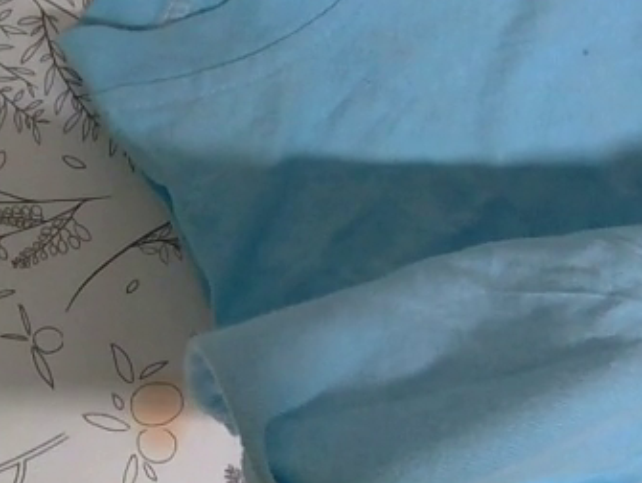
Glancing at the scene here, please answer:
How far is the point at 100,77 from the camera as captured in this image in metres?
0.189

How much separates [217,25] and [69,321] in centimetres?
8.6

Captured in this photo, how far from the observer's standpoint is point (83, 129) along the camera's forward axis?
7.41 inches

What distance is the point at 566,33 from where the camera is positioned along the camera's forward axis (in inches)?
9.14

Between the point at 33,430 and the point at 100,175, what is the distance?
6.4cm

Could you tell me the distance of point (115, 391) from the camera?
180 mm

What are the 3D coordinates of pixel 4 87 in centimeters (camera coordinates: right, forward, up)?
(-7.7, 18.4, 3.8)

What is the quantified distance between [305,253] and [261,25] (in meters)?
0.062

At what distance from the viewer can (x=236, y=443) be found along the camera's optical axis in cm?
18.7

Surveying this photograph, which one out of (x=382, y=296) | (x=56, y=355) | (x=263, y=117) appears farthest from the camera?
(x=263, y=117)

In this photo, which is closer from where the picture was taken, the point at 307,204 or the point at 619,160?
the point at 307,204

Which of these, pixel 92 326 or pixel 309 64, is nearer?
pixel 92 326

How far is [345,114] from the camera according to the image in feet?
0.678

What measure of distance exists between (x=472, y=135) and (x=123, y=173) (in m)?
0.099

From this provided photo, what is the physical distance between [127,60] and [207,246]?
51 mm

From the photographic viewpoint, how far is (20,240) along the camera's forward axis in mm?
180

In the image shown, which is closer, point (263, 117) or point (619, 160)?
point (263, 117)

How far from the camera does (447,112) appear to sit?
21.7cm

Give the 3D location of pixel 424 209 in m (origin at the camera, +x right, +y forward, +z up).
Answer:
(0.029, 0.210, 0.009)

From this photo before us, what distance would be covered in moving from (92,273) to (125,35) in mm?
61

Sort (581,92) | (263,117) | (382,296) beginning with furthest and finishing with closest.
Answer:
(581,92), (263,117), (382,296)

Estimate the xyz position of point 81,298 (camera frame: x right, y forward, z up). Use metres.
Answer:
(-0.059, 0.182, -0.014)

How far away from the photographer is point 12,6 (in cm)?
18.8
